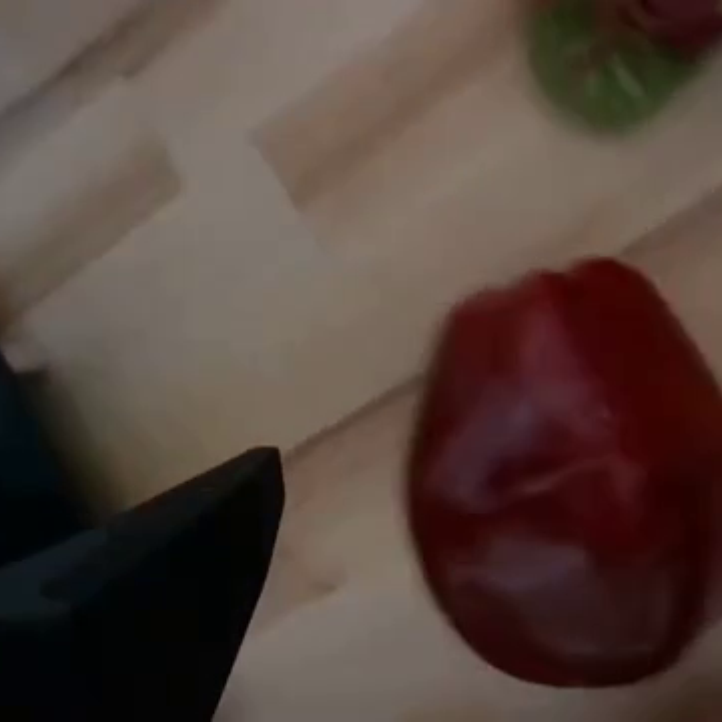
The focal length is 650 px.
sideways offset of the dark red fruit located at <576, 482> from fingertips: right: 10 millimeters
